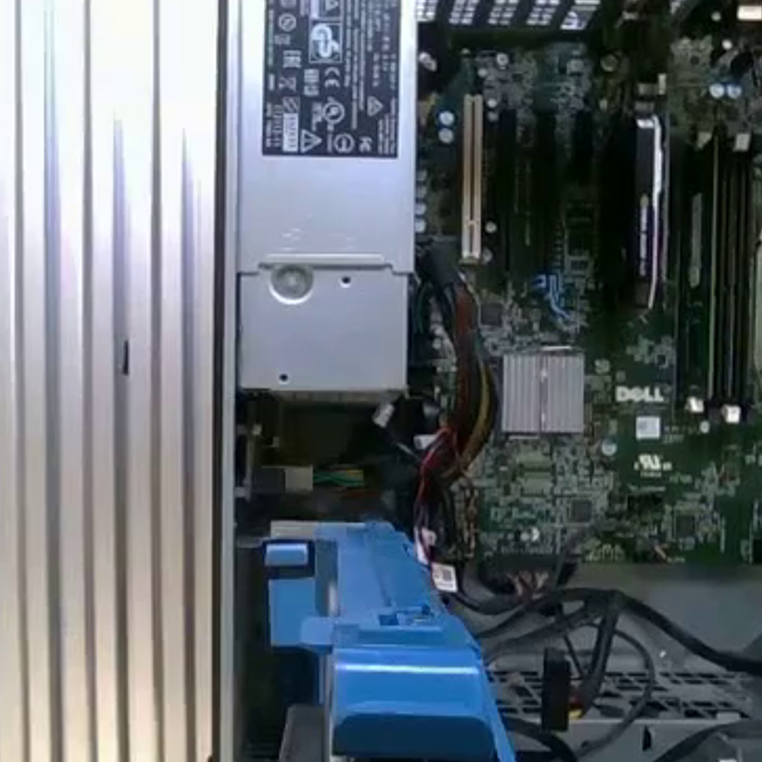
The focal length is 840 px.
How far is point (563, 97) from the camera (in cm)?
44.4
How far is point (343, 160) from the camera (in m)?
0.305
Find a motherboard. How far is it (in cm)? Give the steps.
Location: (729, 330)
Edge pixels: (698, 38), (704, 561)
Apparent size = √((704 − 698)² + (561 − 38)²) = 523 px
Actual size ≈ 28.2 cm
Distance = focal length × actual size ÷ apparent size = 840 × 28.2 ÷ 523 = 45.3 cm
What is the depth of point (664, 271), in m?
0.382
